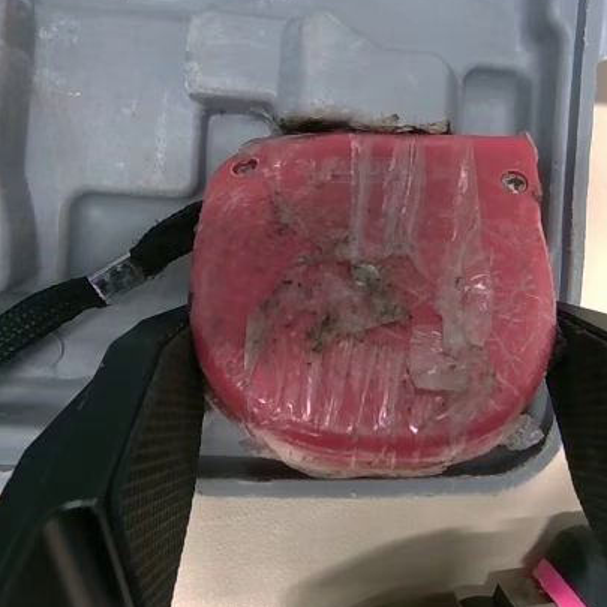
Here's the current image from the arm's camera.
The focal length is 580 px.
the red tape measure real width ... 5.5 cm.
